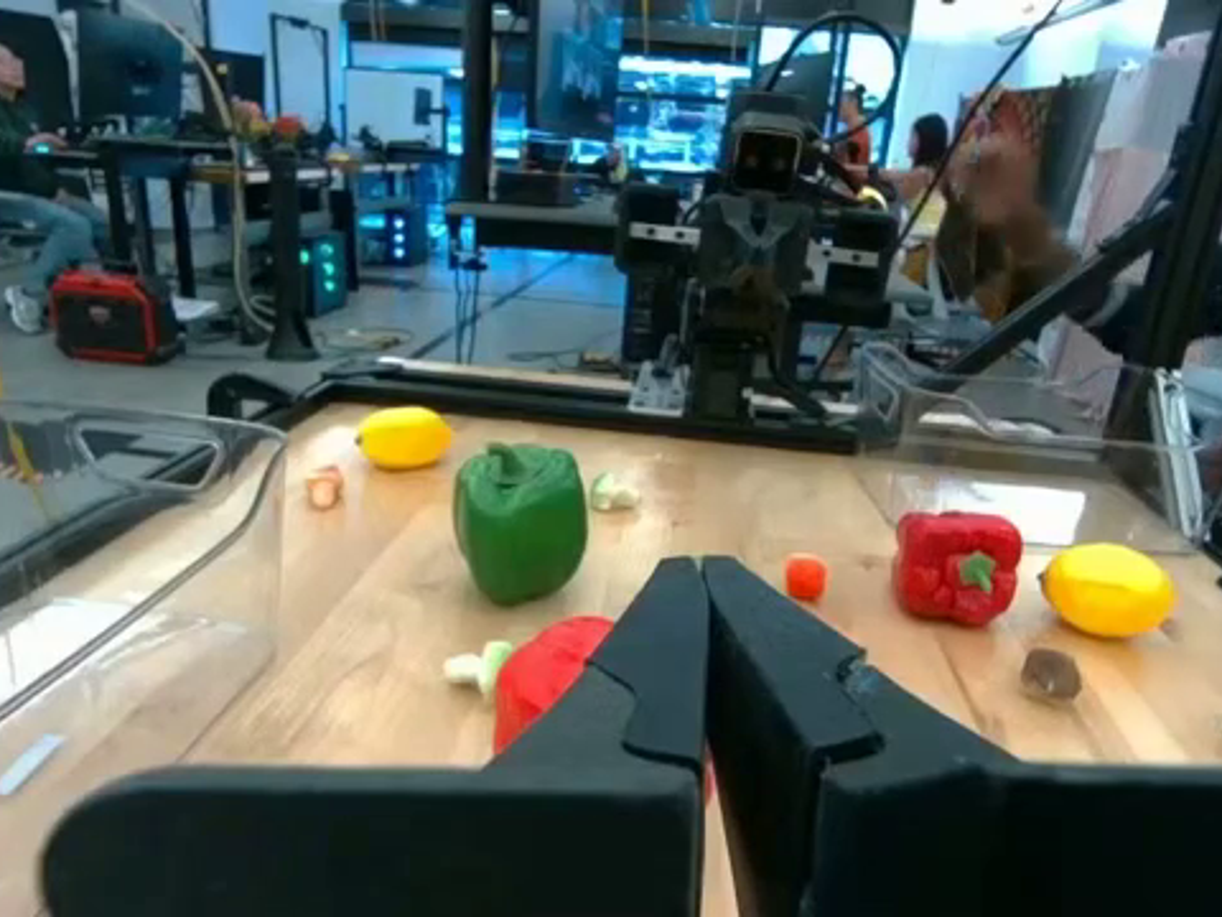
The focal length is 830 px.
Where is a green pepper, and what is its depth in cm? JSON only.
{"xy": [520, 492], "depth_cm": 43.9}
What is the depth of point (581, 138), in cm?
136.0
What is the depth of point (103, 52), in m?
3.56
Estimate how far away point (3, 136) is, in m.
4.15
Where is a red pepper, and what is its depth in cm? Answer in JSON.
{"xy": [955, 546], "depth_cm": 46.8}
